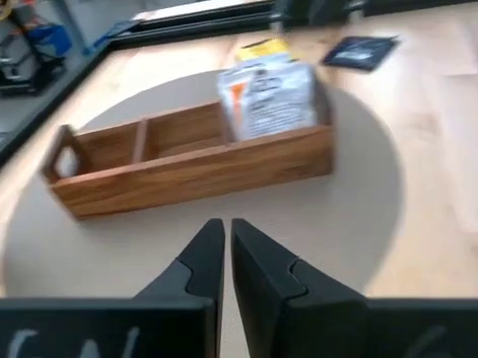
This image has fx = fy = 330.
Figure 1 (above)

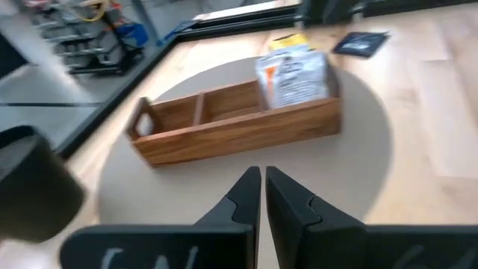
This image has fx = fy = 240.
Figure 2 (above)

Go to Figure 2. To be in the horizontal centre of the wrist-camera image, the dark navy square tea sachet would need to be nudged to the left.
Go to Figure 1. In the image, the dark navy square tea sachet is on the right.
